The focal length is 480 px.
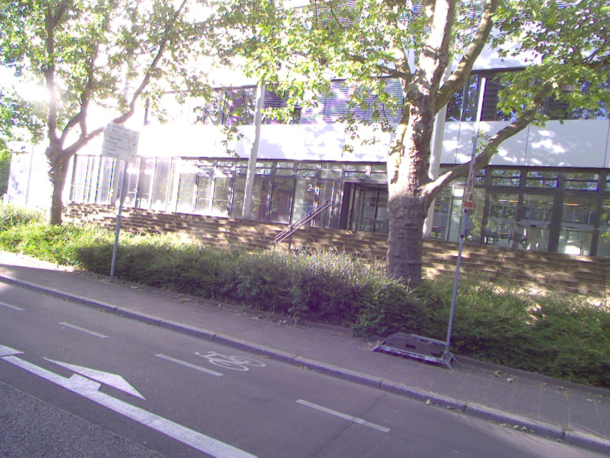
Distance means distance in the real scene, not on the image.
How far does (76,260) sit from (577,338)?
35.2 feet

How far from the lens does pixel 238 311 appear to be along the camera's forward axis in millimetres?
9426

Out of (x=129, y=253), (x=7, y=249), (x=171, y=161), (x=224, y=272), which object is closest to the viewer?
(x=224, y=272)

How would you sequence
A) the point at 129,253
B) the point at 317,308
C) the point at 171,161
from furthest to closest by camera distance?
the point at 171,161
the point at 129,253
the point at 317,308

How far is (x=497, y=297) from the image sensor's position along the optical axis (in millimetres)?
9271

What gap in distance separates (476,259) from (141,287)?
9833mm

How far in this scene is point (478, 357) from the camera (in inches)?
303

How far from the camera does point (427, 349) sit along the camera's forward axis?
7.32 m

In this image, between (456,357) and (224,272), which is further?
(224,272)

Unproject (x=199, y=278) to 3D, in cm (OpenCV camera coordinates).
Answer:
(-225, 102, 1011)

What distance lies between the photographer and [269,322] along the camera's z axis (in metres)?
8.82

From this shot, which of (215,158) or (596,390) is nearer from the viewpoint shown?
(596,390)

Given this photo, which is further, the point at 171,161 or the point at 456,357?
the point at 171,161

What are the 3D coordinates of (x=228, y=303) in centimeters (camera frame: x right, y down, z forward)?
(-155, 145, 965)

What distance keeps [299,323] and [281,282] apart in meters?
0.88

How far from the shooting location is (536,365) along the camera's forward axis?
741 centimetres

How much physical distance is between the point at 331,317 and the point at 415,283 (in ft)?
5.32

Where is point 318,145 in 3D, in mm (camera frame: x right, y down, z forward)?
(597, -3863, 23403)

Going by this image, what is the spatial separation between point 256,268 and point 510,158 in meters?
14.0

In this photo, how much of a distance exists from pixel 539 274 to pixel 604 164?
687 centimetres

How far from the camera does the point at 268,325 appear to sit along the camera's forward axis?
28.1ft

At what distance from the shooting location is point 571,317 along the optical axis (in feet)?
26.3

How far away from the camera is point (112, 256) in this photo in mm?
11601
